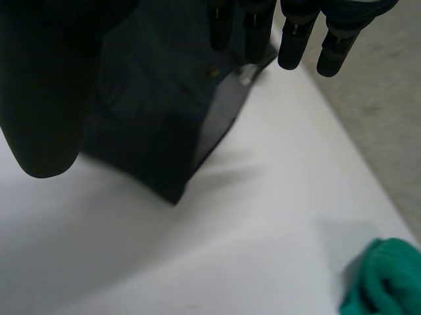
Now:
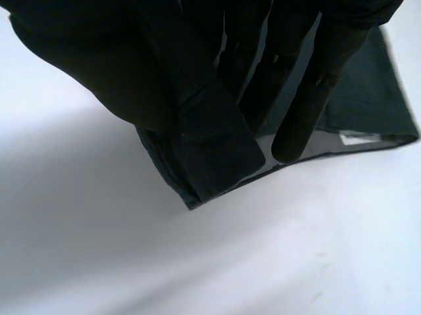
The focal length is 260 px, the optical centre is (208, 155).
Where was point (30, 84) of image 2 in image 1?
out of view
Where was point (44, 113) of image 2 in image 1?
out of view
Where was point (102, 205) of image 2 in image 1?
out of view
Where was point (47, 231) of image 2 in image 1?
out of view
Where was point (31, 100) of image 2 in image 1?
out of view
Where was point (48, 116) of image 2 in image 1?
out of view
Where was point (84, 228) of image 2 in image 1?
out of view
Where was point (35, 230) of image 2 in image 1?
out of view
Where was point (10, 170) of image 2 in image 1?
out of view
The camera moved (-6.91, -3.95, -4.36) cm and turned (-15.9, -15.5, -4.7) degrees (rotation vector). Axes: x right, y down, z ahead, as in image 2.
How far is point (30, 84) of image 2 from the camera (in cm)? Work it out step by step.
Match in image 1: out of view, so can't triangulate
Depth ≈ 16.9 cm
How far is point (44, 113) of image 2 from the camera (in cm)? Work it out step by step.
Match in image 1: out of view, so can't triangulate
Depth ≈ 16.9 cm
